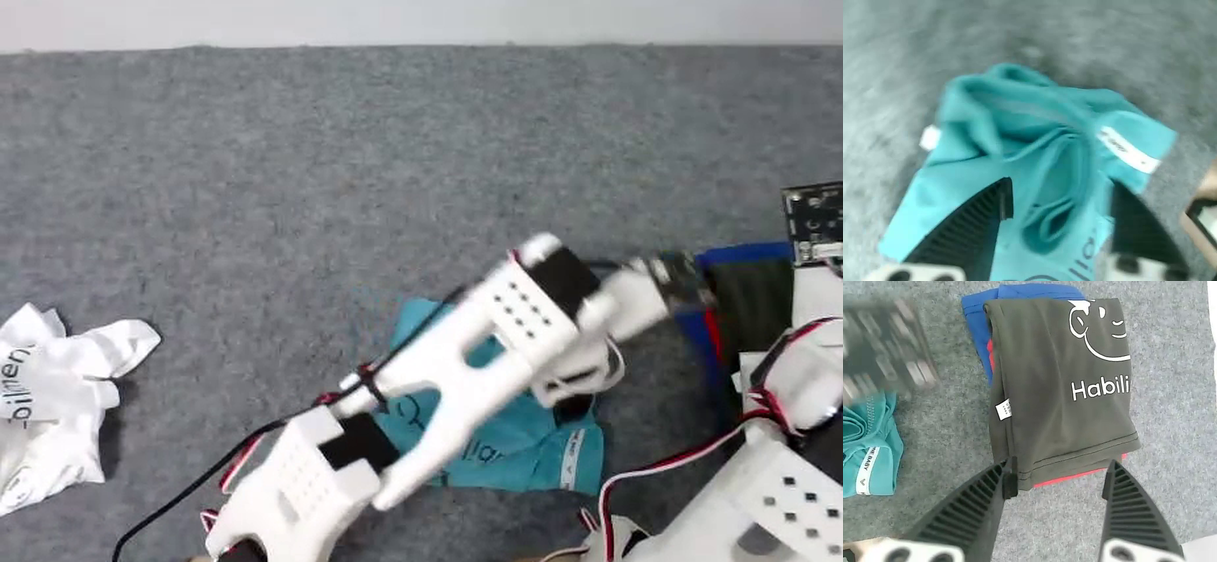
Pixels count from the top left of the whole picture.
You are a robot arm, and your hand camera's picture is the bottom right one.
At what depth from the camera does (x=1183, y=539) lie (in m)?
0.390

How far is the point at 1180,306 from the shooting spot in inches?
15.72

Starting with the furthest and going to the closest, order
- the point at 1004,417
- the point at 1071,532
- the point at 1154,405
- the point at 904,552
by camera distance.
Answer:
the point at 1154,405 → the point at 1071,532 → the point at 1004,417 → the point at 904,552

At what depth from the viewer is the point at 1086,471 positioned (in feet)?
0.929

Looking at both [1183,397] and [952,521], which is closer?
[952,521]

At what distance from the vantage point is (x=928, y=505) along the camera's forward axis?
270 mm

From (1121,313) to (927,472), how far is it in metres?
0.267

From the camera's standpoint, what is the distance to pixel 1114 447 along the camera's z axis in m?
0.287

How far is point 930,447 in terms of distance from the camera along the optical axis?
272mm

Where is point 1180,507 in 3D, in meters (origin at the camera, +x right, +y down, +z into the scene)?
(0.214, 0.126, 0.390)

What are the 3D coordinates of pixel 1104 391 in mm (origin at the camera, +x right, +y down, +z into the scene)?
(74, -32, 283)

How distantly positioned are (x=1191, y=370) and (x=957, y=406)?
348mm

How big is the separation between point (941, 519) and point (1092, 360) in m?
0.231

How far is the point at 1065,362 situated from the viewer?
0.845 ft

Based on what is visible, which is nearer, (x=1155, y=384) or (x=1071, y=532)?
(x=1071, y=532)

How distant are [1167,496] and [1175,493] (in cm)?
1.6

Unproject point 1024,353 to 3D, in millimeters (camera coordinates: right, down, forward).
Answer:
(-10, -58, 224)

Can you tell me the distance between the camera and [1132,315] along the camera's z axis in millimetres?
368

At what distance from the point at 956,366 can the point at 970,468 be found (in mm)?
112

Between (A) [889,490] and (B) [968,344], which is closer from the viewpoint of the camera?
(A) [889,490]

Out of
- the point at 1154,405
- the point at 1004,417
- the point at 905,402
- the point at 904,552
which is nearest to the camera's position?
the point at 904,552

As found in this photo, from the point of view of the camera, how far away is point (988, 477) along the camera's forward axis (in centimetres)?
11.3

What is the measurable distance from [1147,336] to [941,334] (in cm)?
27.8
